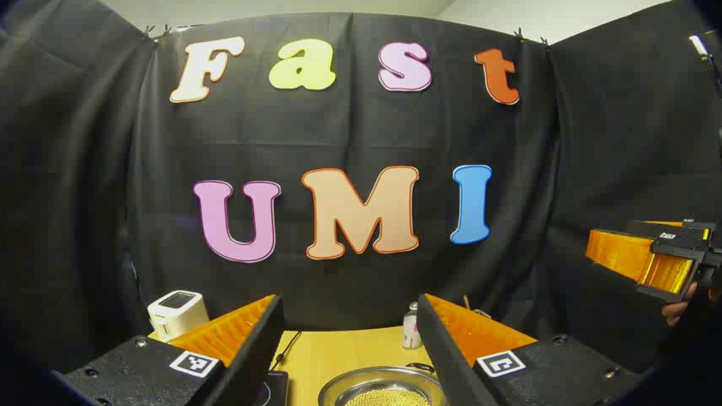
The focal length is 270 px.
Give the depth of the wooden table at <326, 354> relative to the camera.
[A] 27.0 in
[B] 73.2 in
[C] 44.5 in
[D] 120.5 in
[A] 27.0 in
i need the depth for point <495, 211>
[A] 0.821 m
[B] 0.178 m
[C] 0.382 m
[A] 0.821 m
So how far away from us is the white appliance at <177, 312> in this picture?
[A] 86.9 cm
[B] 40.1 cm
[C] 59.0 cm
[C] 59.0 cm
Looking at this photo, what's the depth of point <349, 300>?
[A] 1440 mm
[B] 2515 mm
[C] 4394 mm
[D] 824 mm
[D] 824 mm
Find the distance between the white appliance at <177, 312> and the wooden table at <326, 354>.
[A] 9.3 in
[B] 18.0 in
[B] 18.0 in
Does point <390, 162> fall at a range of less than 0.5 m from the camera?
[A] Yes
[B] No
[B] No
